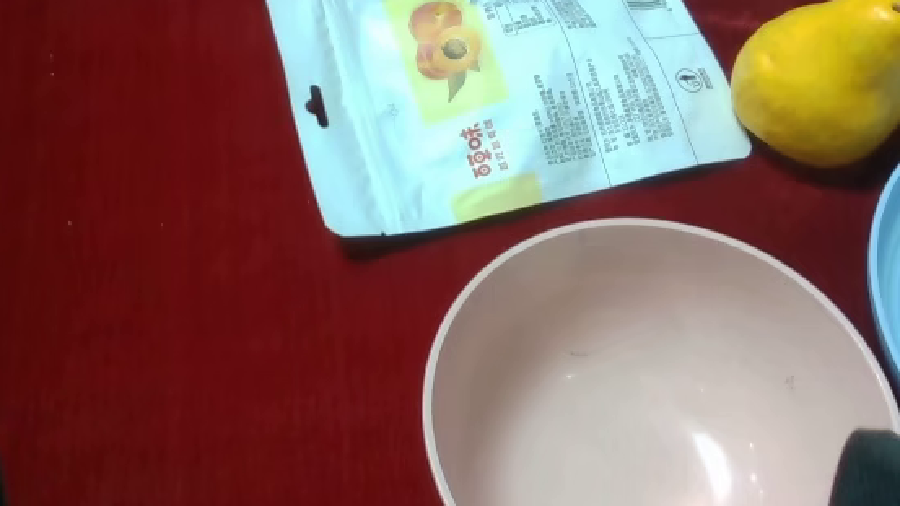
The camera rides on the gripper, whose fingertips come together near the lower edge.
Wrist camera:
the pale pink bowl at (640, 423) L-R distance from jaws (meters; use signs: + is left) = -0.09
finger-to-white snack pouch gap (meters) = 0.35
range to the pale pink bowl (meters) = 0.37
